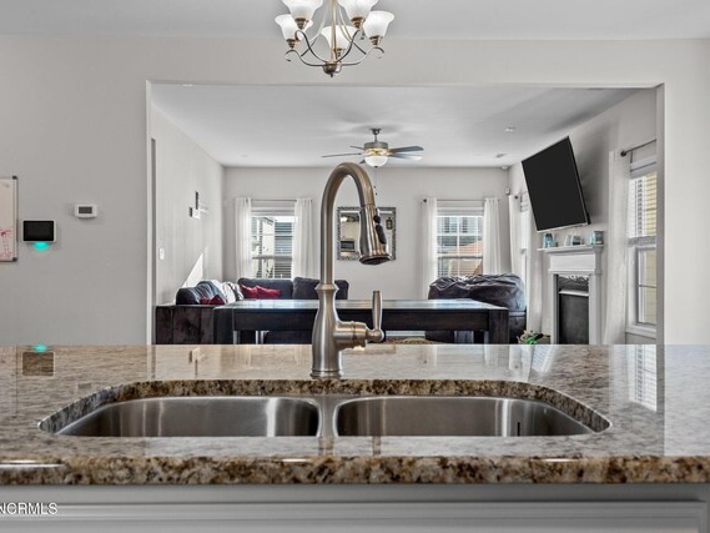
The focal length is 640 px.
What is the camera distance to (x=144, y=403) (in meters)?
1.12

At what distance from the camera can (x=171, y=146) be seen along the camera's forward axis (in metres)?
6.48

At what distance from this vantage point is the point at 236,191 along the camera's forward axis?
943cm

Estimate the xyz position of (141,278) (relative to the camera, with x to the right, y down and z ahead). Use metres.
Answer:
(-1.43, 0.08, 4.29)

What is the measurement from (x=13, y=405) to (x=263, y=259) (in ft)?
28.4

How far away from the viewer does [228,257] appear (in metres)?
9.42

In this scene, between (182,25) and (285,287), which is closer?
(182,25)

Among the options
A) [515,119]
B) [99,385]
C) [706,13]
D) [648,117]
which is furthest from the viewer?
[515,119]

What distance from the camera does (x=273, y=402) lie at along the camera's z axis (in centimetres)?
112

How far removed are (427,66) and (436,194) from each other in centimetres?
528

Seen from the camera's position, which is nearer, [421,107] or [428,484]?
[428,484]

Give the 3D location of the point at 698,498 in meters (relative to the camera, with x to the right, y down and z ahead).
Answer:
(0.38, 0.26, 0.72)

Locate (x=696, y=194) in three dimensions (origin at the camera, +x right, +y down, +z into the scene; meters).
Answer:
(2.29, -0.49, 4.35)

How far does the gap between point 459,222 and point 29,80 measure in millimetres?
6625

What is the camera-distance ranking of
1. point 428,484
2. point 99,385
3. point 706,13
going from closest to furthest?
point 428,484, point 99,385, point 706,13

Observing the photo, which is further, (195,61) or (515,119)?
(515,119)

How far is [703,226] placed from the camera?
4360mm

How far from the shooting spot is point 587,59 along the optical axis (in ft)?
14.2

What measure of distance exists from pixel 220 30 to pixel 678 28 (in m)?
2.93

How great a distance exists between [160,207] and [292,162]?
3.36 metres

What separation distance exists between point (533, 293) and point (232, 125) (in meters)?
4.31

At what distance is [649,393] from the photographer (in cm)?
104

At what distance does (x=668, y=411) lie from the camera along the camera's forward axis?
35.9 inches
